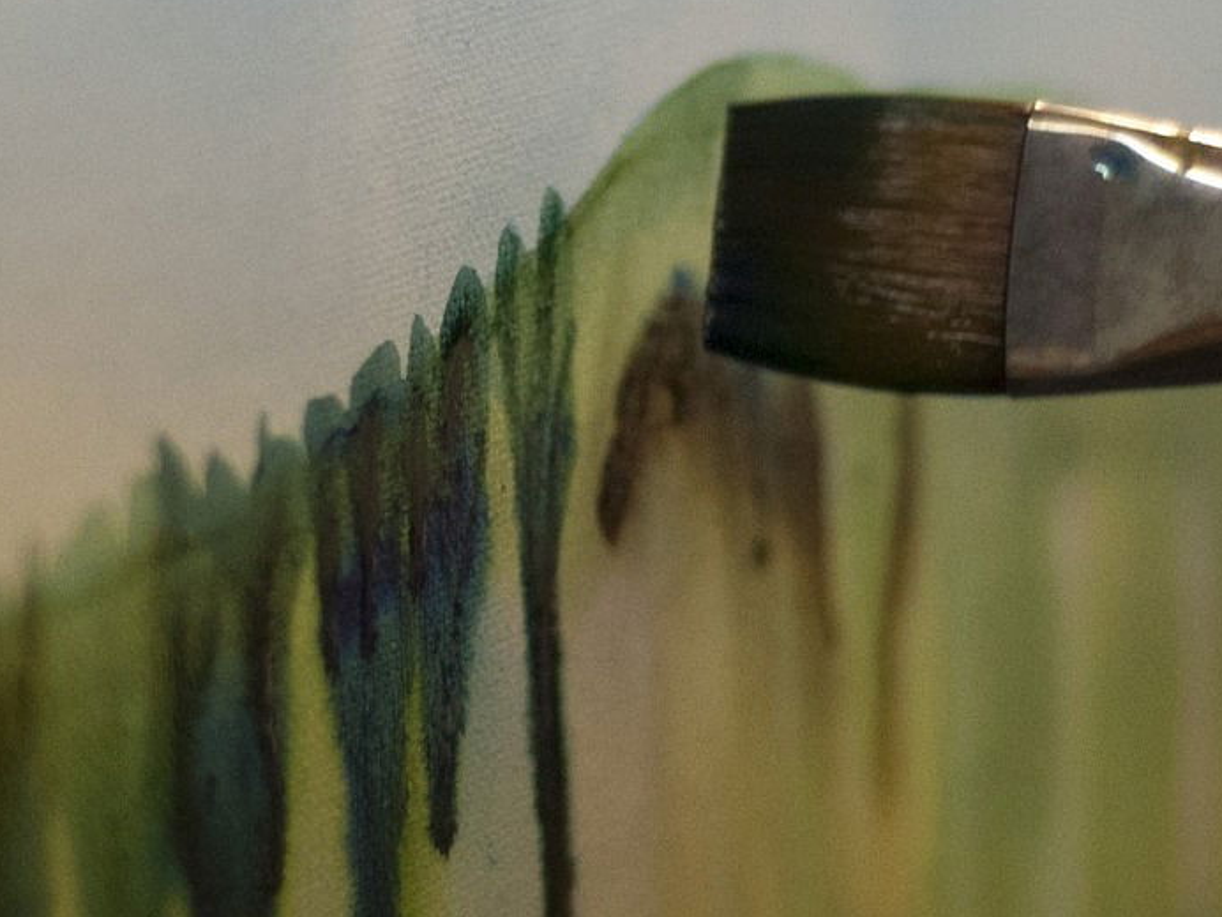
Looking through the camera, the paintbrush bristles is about 34 centimetres away.
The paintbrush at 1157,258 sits 35 centimetres from the camera.
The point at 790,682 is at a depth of 36 centimetres.
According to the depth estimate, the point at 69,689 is 29 centimetres from the camera.
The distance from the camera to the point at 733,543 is 35 centimetres.
